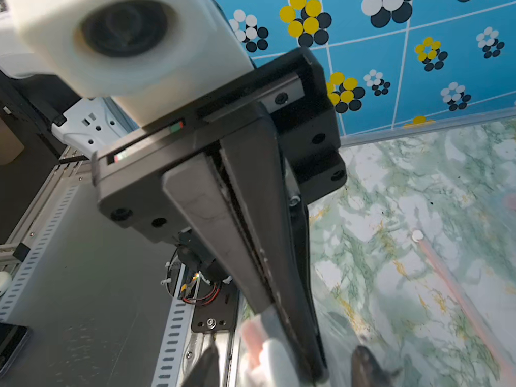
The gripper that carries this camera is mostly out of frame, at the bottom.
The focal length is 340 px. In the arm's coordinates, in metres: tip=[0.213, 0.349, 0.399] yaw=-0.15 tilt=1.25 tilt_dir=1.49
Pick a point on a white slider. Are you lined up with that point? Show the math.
White slider: pixel (269, 380)
Going straight down, the gripper lands at: (278, 365)
Gap right in the picture ~ -0.001 m
Gap up in the picture ~ -0.004 m
Picture right, in the arm's axes = (cos(yaw), sin(yaw)) = (cos(-0.15), sin(-0.15)) = (0.989, -0.149)
Picture up, in the arm's axes = (-sin(yaw), cos(yaw)) = (0.149, 0.989)
Move = gap right * picture right + gap up * picture up = -0.001 * (0.989, -0.149) + (-0.004) * (0.149, 0.989) = (-0.002, -0.004) m
New position = tip + move = (0.213, 0.349) + (-0.002, -0.004) = (0.211, 0.345) m
Distance to move = sqrt((-0.002)**2 + (-0.004)**2) = 0.004 m
Lined up (within 0.02 m)? 0.004 < 0.02, so yes
